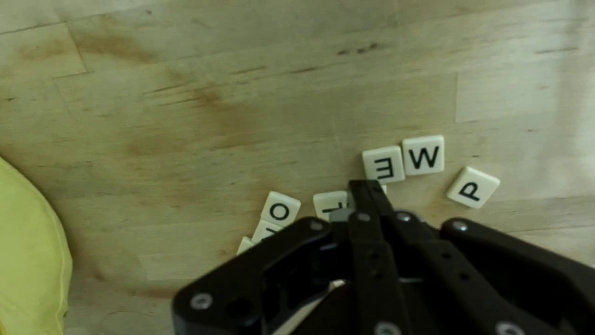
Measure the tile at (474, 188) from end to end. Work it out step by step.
Actual size: about 2.0 cm
Edges: (455, 181), (491, 195)
Size in pixels = sqrt((491 - 455)^2 + (195 - 181)^2) = 39 px
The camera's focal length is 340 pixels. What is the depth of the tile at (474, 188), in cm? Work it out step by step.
Depth = focal length * actual size / size in pixels = 340 * 2.0 / 39 = 17.4 cm
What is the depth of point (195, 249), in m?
0.218
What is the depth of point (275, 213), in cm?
19.1
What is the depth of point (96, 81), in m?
0.170
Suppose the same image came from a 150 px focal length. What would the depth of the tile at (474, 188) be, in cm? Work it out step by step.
Depth = focal length * actual size / size in pixels = 150 * 2.0 / 39 = 7.7 cm
